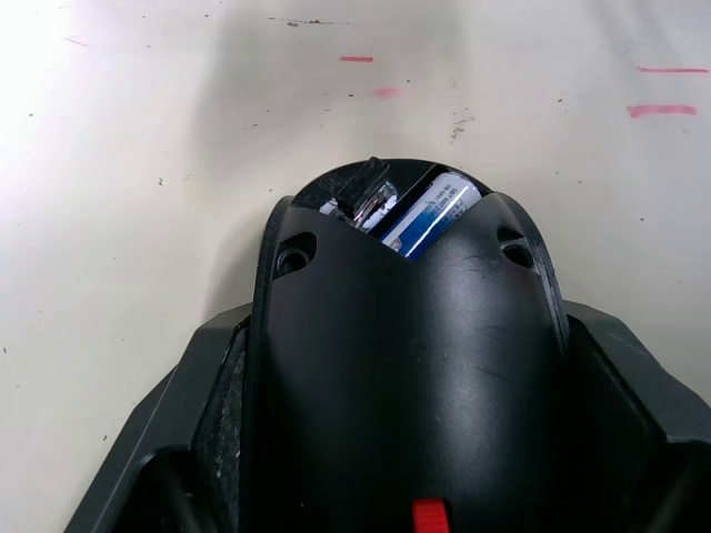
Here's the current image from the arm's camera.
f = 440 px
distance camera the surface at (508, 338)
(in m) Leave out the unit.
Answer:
0.076
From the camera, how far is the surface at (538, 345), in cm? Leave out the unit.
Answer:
7.6
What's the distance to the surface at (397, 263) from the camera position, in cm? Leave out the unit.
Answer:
8.1
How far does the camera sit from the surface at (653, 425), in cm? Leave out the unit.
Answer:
5.7
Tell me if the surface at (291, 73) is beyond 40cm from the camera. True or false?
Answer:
False
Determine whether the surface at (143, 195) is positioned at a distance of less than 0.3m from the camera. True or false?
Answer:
True
